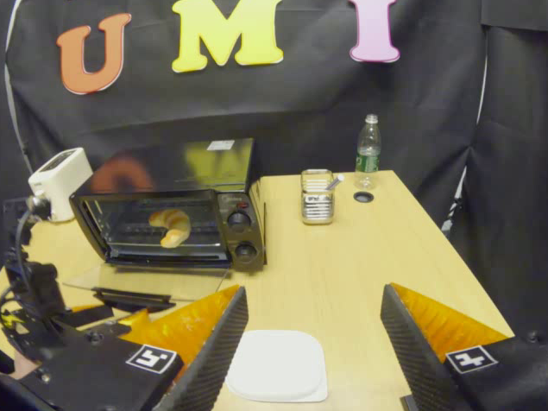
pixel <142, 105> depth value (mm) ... 805
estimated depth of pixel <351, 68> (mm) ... 752
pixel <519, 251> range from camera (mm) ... 653
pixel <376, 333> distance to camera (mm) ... 375
